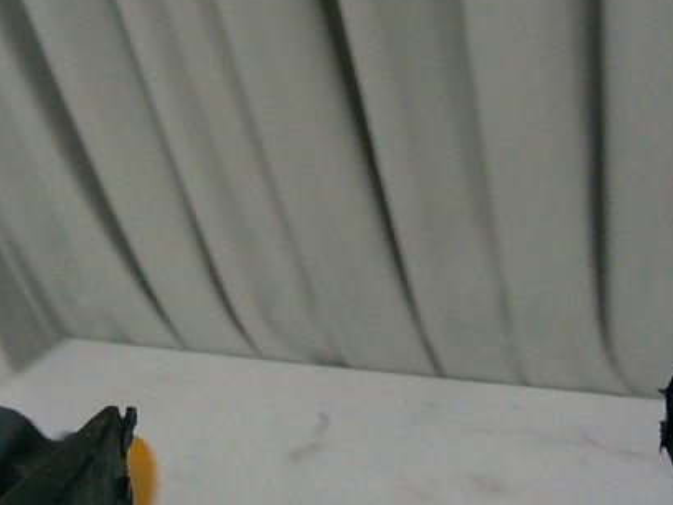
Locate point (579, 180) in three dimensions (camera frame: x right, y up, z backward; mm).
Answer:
(169, 50, -462)

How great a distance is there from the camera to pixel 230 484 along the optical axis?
59.6 cm

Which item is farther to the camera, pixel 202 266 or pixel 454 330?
pixel 202 266

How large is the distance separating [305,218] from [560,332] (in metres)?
0.238

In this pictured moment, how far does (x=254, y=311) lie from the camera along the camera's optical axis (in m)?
0.722

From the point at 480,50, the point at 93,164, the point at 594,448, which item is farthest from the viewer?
the point at 93,164

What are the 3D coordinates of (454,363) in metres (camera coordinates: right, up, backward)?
(0.111, -0.106, -0.625)

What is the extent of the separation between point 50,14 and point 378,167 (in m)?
0.345

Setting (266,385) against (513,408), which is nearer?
(513,408)

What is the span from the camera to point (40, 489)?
77mm

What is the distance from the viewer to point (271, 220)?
630 millimetres

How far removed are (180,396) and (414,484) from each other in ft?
1.046

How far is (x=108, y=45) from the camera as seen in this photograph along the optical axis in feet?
2.013

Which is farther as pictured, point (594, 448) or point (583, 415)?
point (583, 415)

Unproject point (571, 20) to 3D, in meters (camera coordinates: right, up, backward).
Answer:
(0.146, 0.145, -0.414)

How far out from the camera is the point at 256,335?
74.5cm

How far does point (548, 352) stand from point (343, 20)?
12.52 inches

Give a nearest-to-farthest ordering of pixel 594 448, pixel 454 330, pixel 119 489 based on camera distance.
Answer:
1. pixel 119 489
2. pixel 594 448
3. pixel 454 330

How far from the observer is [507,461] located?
0.533m

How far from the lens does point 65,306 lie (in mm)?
925

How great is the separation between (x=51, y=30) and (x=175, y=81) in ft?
0.460

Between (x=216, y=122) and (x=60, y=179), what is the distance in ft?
0.836

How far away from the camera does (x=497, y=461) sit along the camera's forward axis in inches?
21.07
